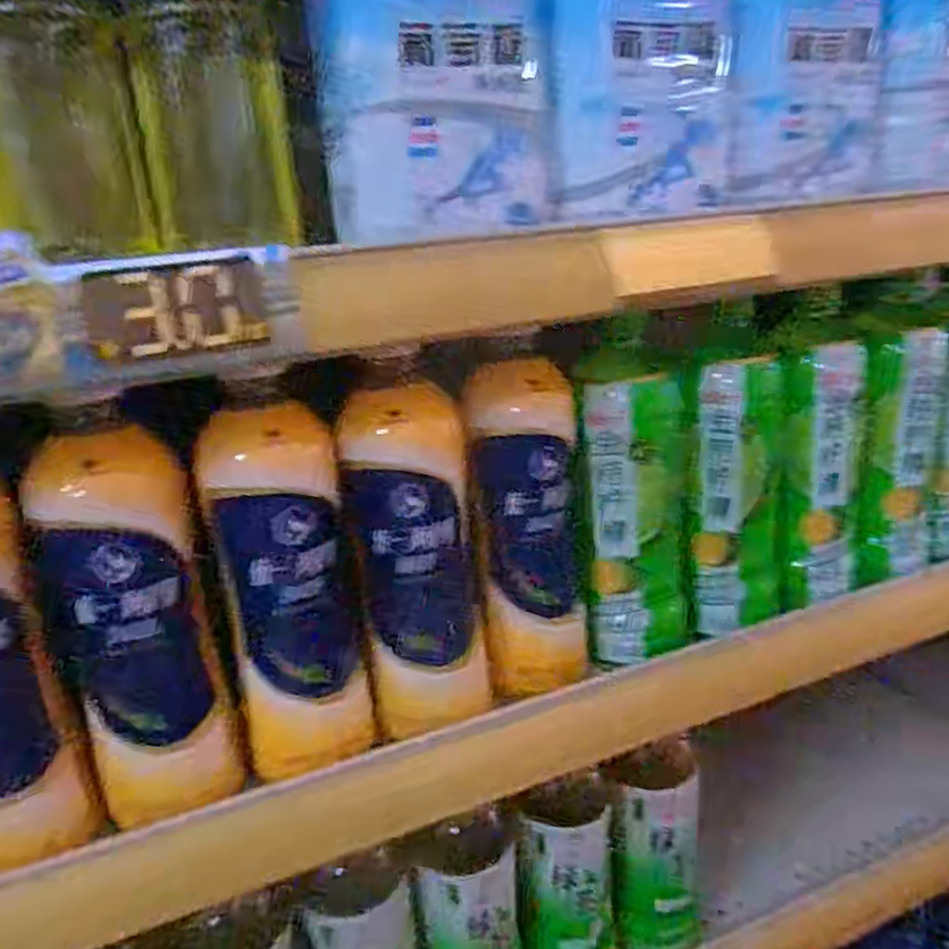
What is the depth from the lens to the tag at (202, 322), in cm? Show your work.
Opposite edges: (77, 322), (297, 301)
Actual size across the line of sight: about 8.0 cm
Size in pixels = sqrt((297 - 77)^2 + (322 - 301)^2) = 221 px
Focal length: about 760 px
Distance = focal length * actual size / size in pixels = 760 * 8.0 / 221 = 27.5 cm
